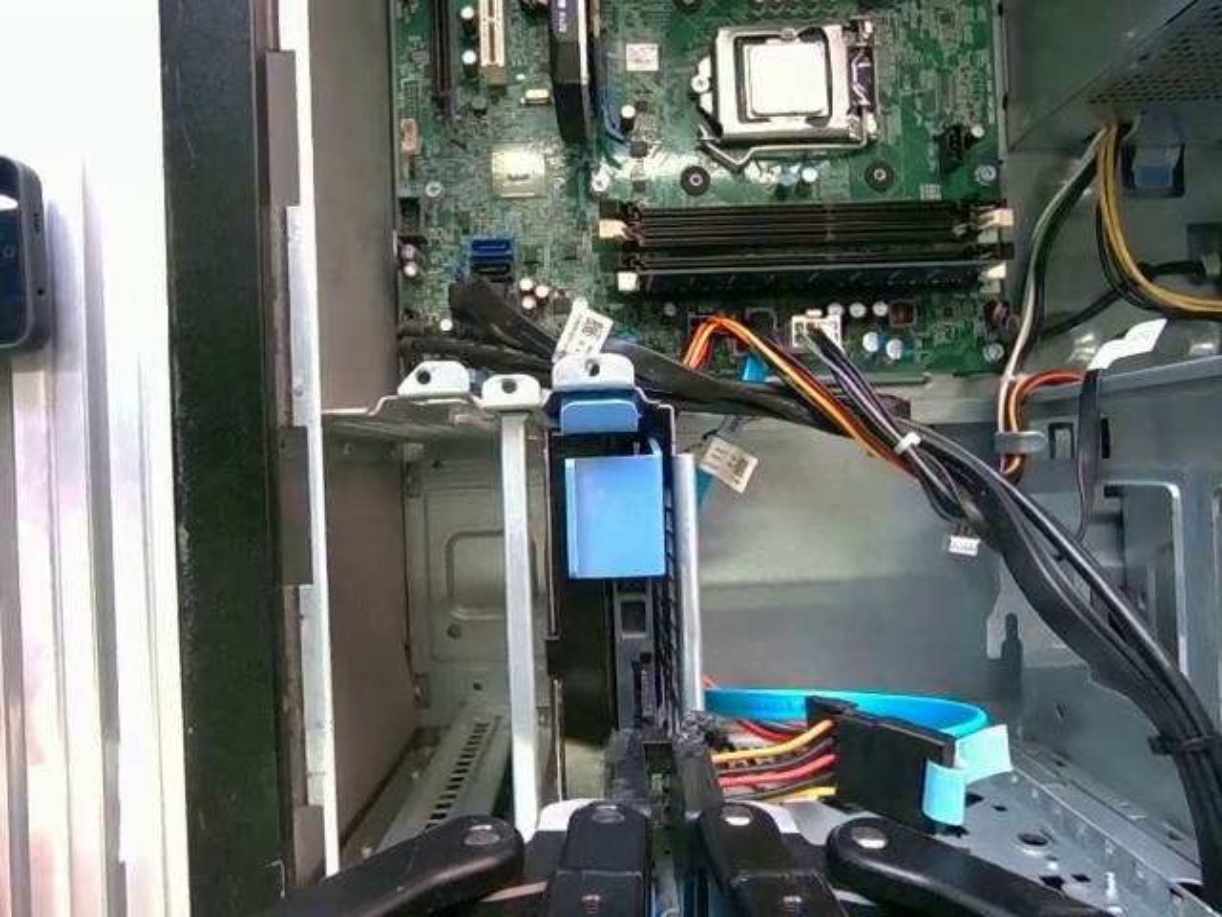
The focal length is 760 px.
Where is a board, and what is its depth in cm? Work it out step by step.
Position in the image: (936, 42)
Endpoints: (398, 177), (999, 177)
Size in pixels = 999 - 398 = 601 px
Physical size ≈ 24.3 cm
Depth = focal length * physical size / size in pixels = 760 * 24.3 / 601 = 30.7 cm
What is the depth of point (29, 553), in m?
0.316
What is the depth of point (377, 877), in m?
0.094
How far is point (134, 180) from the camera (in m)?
0.317
